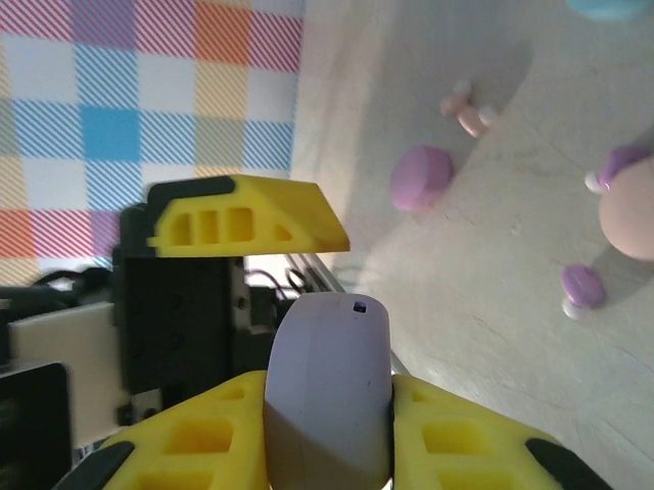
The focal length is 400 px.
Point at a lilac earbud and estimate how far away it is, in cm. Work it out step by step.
Pixel: (582, 285)
Opposite edges: (582, 264), (584, 312)
Size in the image = √((584 − 582)² + (312 − 264)²) = 48 px
Physical size ≈ 2.4 cm
Distance from the camera = focal length × physical size ÷ size in the image = 400 × 2.4 ÷ 48 = 20.0 cm
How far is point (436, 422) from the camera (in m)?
0.07
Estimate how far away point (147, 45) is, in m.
0.62
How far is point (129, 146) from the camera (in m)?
0.67
